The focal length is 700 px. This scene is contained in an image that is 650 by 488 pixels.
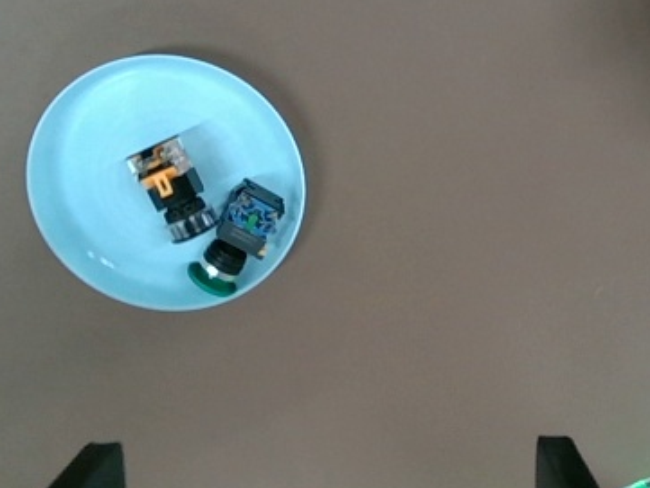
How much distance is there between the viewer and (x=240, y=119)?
477 millimetres

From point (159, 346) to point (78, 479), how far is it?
0.424m

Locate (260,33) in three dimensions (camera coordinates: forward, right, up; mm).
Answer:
(457, -43, 140)

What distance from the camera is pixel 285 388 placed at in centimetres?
57.5

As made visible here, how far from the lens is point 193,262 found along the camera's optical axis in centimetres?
51.9

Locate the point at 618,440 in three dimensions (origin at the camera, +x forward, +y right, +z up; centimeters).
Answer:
(61.6, 26.2, -17.5)

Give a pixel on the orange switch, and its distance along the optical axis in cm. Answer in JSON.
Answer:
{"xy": [166, 184], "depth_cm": 45.5}

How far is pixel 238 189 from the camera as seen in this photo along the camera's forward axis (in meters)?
0.481

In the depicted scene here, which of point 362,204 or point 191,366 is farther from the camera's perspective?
point 191,366

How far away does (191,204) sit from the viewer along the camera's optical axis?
466 millimetres

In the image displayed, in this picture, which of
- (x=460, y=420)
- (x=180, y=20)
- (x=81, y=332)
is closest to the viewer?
(x=180, y=20)

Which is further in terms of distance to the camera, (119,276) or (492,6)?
(119,276)

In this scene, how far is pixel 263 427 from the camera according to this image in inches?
23.25

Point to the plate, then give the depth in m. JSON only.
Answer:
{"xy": [83, 240], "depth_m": 0.508}

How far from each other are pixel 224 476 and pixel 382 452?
0.135 meters

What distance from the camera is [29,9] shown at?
1.462 ft

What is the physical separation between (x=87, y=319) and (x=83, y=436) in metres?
0.108

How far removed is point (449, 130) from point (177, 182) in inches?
7.52

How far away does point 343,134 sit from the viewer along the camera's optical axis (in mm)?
489
